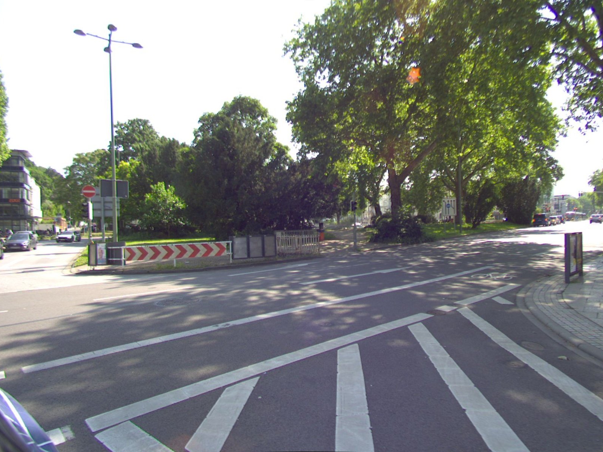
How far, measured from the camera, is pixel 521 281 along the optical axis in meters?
8.99

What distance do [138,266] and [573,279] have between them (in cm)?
1480

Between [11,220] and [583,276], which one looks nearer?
[583,276]

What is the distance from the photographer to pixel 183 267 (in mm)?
14658

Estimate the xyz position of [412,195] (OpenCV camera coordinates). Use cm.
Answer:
(1678, -447, 5636)

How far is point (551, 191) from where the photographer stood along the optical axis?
64.2 m

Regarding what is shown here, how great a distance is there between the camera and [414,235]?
84.5ft

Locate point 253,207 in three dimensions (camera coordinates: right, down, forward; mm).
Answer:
(-3463, -1292, 27218)

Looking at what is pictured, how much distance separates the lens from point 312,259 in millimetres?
17468

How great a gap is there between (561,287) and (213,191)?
869 inches

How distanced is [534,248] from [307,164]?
60.6 feet

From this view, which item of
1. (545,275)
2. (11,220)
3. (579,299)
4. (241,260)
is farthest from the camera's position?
(11,220)

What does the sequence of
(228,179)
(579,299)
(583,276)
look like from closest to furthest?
(579,299), (583,276), (228,179)

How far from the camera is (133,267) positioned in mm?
15753

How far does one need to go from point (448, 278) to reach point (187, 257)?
9.79m

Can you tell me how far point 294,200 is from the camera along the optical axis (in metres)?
27.3

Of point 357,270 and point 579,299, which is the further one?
point 357,270

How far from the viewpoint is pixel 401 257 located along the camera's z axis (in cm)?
1507

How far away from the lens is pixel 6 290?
1037 cm

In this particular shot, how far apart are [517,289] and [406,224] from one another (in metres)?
17.5

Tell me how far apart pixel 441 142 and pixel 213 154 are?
16.3 m

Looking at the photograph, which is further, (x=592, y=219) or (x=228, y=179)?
(x=592, y=219)

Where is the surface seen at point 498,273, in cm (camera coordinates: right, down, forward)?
(553, 128, 1038)
